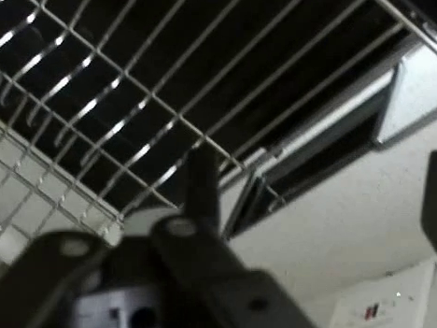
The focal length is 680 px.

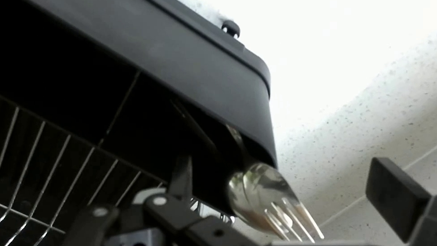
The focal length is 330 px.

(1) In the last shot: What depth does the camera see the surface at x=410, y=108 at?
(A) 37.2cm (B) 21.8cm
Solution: (A)
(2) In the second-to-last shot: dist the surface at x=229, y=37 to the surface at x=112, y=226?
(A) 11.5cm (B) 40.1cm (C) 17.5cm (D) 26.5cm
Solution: (D)
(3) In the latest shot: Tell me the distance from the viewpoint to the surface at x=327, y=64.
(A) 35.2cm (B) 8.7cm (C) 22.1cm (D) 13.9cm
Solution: (A)
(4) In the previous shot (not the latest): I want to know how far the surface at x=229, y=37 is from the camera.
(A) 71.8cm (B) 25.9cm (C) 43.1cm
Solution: (C)
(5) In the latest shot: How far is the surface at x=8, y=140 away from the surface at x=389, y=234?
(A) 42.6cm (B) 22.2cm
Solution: (A)
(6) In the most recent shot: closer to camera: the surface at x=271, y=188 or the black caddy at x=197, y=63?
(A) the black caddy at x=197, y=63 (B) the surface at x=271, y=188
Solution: (B)
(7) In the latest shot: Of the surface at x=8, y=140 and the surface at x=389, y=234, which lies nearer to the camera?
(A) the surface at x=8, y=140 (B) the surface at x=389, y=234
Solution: (A)
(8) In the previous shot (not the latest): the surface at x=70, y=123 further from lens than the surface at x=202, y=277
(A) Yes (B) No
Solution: (A)
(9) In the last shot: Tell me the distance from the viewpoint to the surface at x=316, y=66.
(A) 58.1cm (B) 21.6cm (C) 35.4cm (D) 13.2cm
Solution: (C)
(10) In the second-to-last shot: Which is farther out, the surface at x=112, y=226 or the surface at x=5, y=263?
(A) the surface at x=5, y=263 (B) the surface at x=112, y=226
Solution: (A)
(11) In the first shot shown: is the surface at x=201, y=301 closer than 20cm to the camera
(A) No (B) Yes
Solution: (B)
